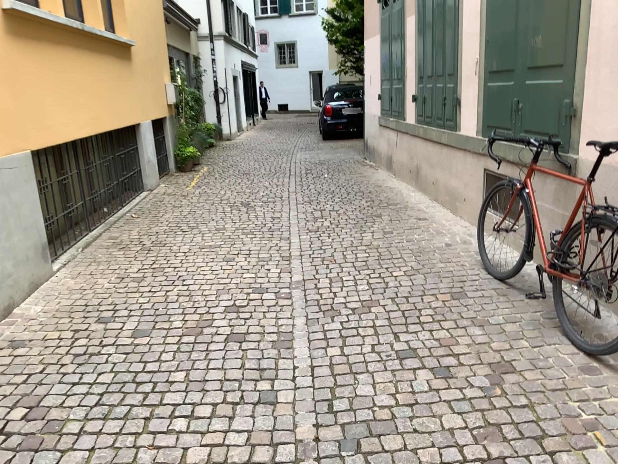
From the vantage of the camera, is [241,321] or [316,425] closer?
[316,425]

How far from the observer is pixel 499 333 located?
3.03 m

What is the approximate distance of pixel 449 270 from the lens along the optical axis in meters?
4.05

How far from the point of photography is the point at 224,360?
2.89 m

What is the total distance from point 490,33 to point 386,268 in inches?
85.7

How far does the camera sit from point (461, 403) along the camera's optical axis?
2.39 m

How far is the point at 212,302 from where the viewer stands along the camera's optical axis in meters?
3.68

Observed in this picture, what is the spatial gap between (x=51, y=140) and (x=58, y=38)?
0.90m

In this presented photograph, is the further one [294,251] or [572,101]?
[294,251]

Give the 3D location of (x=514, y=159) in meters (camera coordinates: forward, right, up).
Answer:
(4.11, 1.69, 0.58)

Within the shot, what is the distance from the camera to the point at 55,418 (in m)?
2.38

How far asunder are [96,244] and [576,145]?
4.18 m

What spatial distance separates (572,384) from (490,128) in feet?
8.56

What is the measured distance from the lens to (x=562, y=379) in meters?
2.55

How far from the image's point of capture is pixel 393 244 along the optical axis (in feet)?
15.7

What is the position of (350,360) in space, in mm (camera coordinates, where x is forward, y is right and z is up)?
(2844, 257, -707)

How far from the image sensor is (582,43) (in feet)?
10.2

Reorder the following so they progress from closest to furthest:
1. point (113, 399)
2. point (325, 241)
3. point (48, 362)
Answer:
point (113, 399) < point (48, 362) < point (325, 241)

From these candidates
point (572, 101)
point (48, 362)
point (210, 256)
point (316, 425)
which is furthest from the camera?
point (210, 256)

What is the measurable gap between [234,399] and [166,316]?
112 cm

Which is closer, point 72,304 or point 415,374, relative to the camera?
point 415,374

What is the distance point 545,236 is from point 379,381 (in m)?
1.67

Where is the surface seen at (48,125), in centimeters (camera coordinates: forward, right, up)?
(426, -212, 88)
